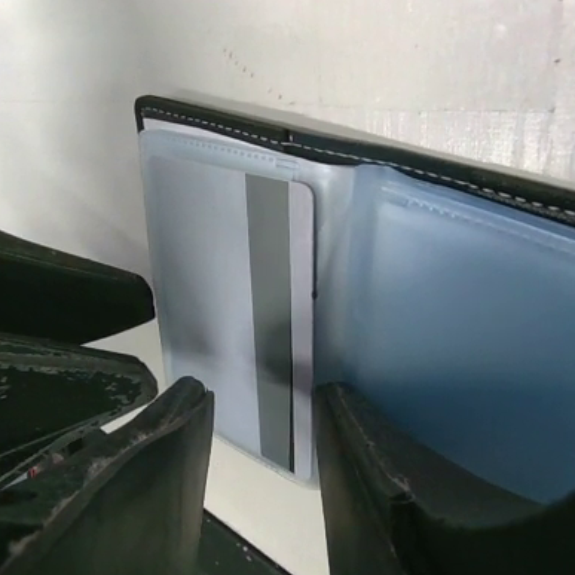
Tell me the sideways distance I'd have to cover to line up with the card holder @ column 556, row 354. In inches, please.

2.1 to the right

